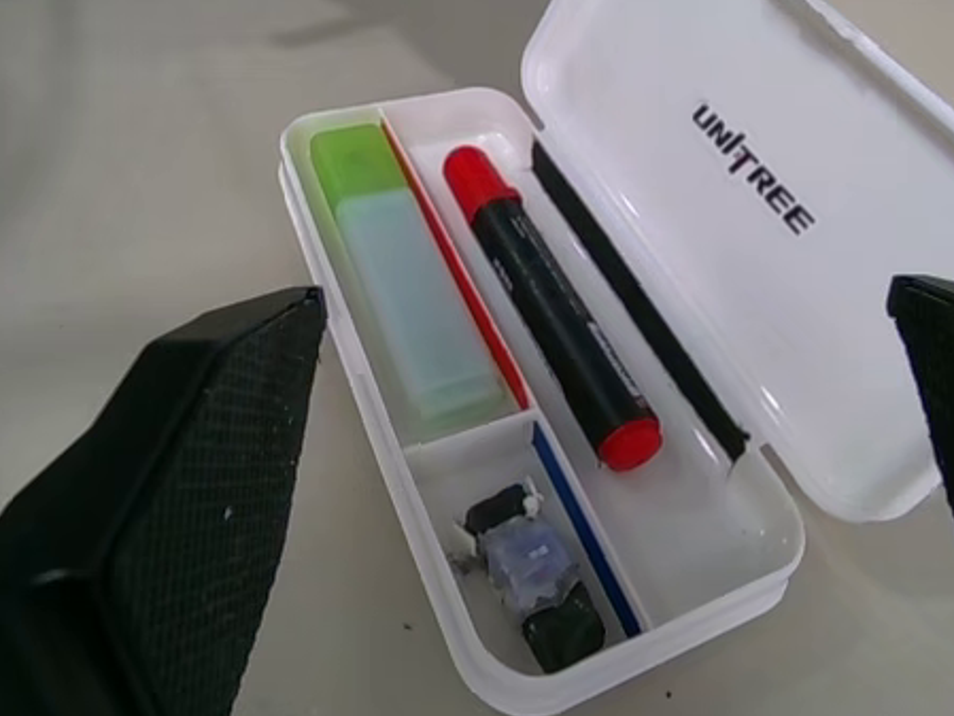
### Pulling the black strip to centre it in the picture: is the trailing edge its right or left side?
Right.

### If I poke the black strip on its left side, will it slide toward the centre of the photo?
No.

